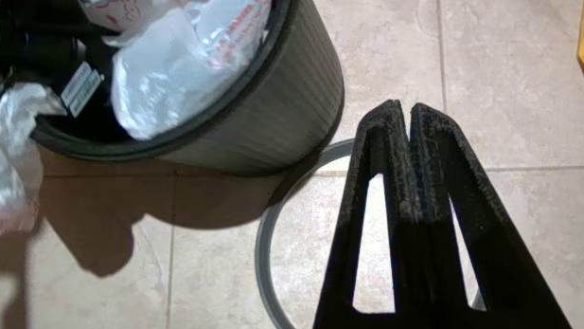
Query: Calculate the distance from point (221, 212) to point (227, 59).
1: 30.0 centimeters 2: 9.5 centimeters 3: 16.9 centimeters 4: 5.3 centimeters
Result: 1
Query: Of the two, point (227, 59) and point (65, 199), which one is farther back?
1: point (65, 199) 2: point (227, 59)
Result: 1
Query: How far away from the viewer does point (259, 195) sit?
1: 111.5 centimeters 2: 41.9 centimeters 3: 68.4 centimeters 4: 25.7 centimeters
Result: 3
Query: Determine whether point (221, 212) is positioned at a distance of less than 100 centimeters from the camera.
1: Yes 2: No
Result: 1
Query: How far from the camera would you say point (238, 164) is?
1: 332.0 centimeters 2: 102.5 centimeters 3: 184.4 centimeters 4: 56.9 centimeters
Result: 4
Query: how far away is point (153, 124) from the camera in this shot
1: 41.5 centimeters 2: 88.8 centimeters
Result: 1
